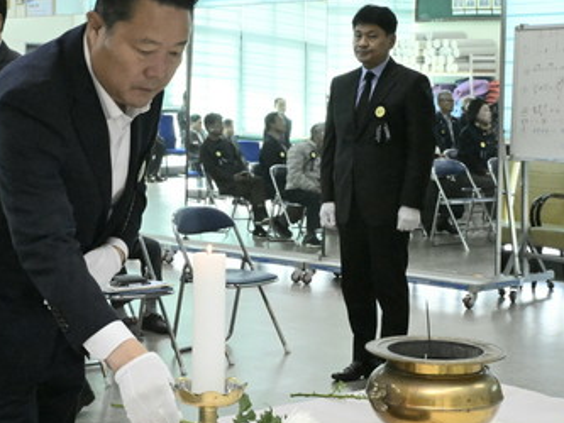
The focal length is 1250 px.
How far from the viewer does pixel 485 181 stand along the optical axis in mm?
8335

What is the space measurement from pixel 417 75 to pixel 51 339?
362 centimetres

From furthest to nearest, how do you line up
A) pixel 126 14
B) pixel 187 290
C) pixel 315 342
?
1. pixel 187 290
2. pixel 315 342
3. pixel 126 14

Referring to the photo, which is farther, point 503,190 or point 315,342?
point 503,190

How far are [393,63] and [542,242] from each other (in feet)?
11.3

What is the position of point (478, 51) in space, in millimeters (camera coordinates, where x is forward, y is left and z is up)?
(8142, -1269, 1034)

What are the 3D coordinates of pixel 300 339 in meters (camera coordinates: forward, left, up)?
(6.69, -0.10, -0.69)

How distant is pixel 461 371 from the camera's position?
1789 mm

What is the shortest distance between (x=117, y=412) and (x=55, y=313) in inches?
129

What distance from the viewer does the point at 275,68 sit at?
9.37m

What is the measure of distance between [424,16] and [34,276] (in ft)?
22.5

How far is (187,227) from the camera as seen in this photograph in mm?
6325

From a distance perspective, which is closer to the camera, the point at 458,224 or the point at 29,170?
the point at 29,170

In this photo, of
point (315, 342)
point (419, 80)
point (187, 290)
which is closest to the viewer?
point (419, 80)

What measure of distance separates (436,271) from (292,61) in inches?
77.2

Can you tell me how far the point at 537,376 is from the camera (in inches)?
228

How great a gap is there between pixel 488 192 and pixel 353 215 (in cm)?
306

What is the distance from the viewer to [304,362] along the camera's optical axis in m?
6.07

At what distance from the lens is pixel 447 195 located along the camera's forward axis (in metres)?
8.62

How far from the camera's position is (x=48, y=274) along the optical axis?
178 cm

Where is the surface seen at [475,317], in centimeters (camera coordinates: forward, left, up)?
(747, -115, -63)

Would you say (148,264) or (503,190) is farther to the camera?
(503,190)

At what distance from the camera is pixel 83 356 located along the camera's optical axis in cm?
205
